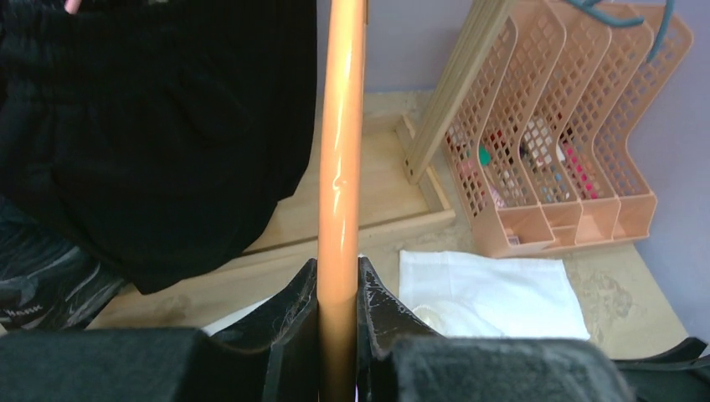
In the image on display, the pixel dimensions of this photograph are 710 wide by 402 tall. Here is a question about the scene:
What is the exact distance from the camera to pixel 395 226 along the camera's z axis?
0.561 m

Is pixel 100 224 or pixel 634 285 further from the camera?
pixel 634 285

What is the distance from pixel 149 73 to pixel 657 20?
30.23 inches

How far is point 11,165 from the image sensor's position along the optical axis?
0.174 metres

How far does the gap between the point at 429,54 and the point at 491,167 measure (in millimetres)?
257

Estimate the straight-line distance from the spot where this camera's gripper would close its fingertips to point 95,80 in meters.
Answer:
0.173

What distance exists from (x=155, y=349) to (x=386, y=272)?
558 mm

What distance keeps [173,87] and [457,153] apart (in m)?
0.529

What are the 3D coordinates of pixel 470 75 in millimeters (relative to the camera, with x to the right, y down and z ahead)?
(138, -161, 450)

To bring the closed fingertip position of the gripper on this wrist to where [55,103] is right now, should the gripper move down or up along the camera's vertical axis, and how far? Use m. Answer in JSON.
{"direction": "up", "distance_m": 0.076}

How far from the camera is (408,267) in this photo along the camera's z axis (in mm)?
589

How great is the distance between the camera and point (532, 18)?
1.822 feet

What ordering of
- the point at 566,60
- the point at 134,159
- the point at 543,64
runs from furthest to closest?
the point at 566,60 → the point at 543,64 → the point at 134,159

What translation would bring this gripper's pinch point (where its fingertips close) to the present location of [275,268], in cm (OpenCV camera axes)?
(-11.8, 7.0, 38.8)

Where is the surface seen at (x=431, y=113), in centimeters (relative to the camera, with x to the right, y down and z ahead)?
(10.8, -13.8, 54.5)

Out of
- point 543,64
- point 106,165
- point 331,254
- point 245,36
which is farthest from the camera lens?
point 543,64

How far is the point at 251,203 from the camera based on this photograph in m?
0.482

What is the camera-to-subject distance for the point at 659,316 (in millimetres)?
628

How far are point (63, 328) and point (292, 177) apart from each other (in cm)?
34.9

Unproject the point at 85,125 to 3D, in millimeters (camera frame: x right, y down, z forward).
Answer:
(-151, -43, 195)

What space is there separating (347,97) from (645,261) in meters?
0.845

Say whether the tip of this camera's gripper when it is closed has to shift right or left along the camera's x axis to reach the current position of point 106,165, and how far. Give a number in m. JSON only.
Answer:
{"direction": "left", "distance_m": 0.145}

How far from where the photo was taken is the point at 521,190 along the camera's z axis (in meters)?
0.635

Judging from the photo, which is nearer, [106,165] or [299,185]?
[106,165]

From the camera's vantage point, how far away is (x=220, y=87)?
0.303m

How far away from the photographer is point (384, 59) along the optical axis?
699 millimetres
